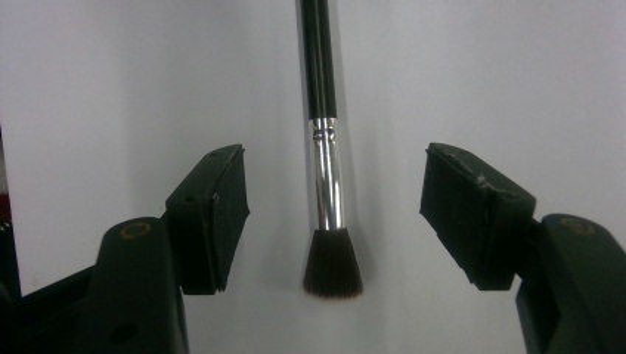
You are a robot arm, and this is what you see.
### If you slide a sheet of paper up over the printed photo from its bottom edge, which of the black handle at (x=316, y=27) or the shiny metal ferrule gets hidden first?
The shiny metal ferrule.

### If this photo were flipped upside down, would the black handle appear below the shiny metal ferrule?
Yes.

